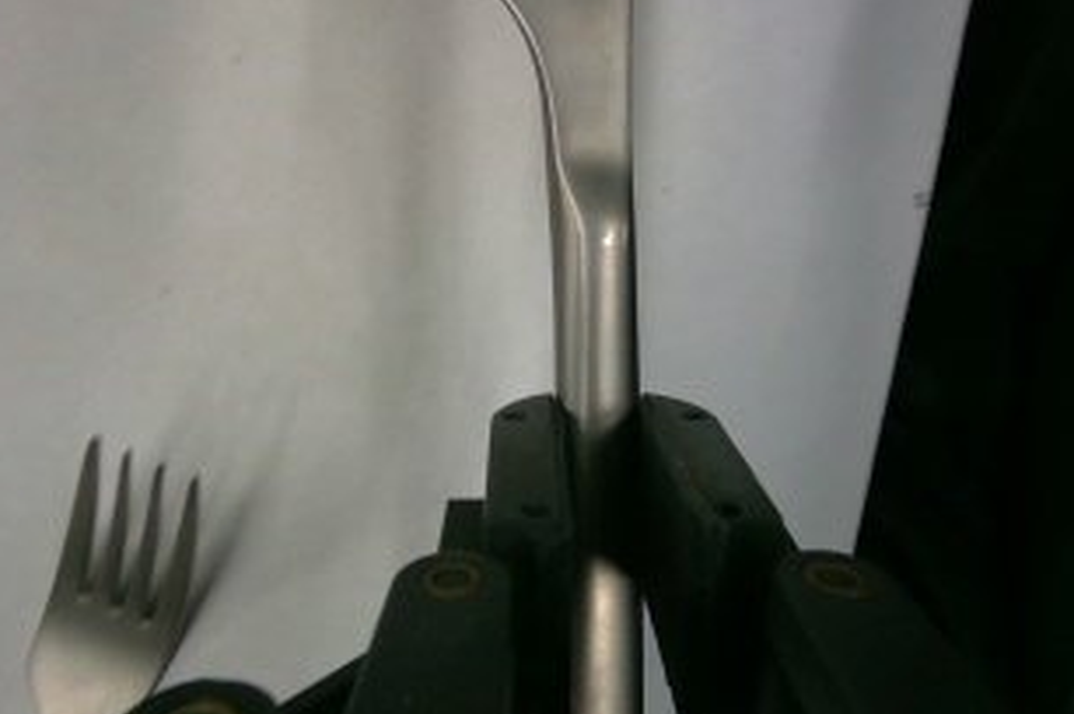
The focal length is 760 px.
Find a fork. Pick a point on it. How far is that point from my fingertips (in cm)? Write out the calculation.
Where the fingertips would meet: pixel (599, 457), depth ≈ 11.4 cm
Fork: pixel (110, 628), depth ≈ 13.9 cm
Forward = object depth - fingertip depth = 13.9 - 11.4 = 2.5 cm
Right of the fingertips ≈ -8.8 cm
Down from the fingertips ≈ 3.3 cm
Distance = √(forward² + right² + down²) = √(2.5² + (-8.8)² + 3.3²) = 9.7 cm
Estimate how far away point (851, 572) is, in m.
0.07
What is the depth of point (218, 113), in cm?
14.0
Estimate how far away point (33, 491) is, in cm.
13.9
